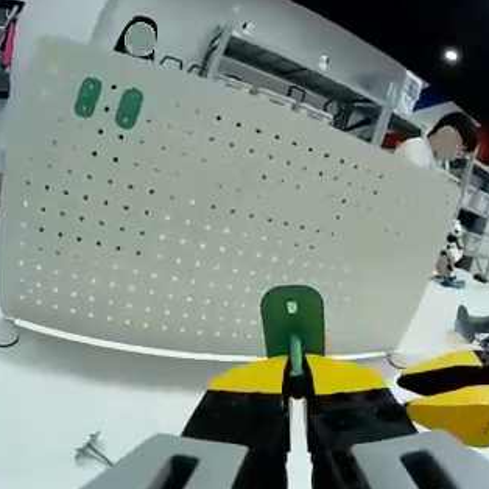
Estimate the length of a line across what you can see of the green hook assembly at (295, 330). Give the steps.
True span ≈ 2.4 cm
Endpoints: (263, 332), (324, 329)
Span in the image = √((324 - 263)² + (332 - 329)²) = 61 px
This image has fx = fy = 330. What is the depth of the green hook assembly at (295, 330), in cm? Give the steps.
Depth = focal length · true span / span in the image = 330 · 2.4 / 61 = 13.0 cm
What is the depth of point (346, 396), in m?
0.074
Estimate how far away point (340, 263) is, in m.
0.494
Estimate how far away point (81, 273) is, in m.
0.340
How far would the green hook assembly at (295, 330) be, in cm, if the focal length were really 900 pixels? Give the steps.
Depth = focal length · true span / span in the image = 900 · 2.4 / 61 = 35.4 cm
